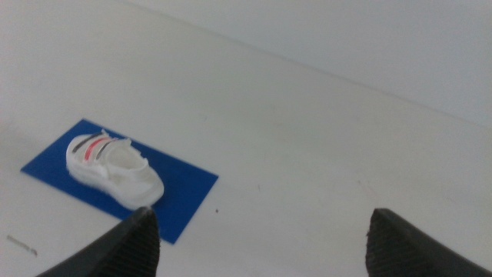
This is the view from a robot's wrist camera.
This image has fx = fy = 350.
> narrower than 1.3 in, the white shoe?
no
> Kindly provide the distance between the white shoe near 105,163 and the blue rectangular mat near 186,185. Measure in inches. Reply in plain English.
The 3D distance between the white shoe near 105,163 and the blue rectangular mat near 186,185 comes to 3.6 in.
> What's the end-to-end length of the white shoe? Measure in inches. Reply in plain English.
In real life, the white shoe is about 4.6 in long.
